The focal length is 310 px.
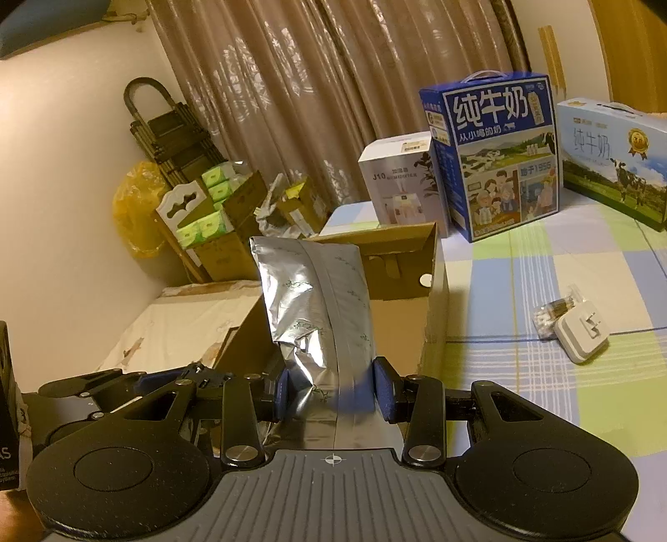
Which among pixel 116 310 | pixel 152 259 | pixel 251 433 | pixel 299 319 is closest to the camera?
pixel 251 433

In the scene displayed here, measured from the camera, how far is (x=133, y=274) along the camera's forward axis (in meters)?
1.433

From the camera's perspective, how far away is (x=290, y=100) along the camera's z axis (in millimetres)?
1453

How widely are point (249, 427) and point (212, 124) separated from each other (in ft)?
6.919

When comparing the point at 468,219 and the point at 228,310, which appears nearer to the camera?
the point at 468,219

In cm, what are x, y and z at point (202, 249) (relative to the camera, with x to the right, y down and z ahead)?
(-56.3, -16.8, 124.6)

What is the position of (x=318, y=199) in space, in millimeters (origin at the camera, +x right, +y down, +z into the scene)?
(-65, -384, 1310)

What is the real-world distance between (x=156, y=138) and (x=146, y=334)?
110.5 centimetres

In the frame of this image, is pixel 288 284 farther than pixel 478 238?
No

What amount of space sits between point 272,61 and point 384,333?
159.1 cm

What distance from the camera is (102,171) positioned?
1219 mm

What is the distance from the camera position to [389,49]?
3.666ft

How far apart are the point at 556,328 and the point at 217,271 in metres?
1.294

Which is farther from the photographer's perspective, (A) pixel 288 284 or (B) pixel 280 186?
(B) pixel 280 186

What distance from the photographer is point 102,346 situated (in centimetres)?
125.5

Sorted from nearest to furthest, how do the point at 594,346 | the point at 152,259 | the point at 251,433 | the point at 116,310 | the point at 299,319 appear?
the point at 251,433, the point at 299,319, the point at 594,346, the point at 116,310, the point at 152,259

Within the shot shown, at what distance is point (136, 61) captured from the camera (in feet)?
4.092

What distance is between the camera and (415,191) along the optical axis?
0.524 metres

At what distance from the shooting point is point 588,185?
0.474m

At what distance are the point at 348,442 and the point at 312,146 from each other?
1730mm

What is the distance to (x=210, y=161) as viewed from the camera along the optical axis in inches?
70.90

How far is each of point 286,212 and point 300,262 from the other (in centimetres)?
110.6

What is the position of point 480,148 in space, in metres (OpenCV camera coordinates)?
(0.234, -0.224, 0.422)
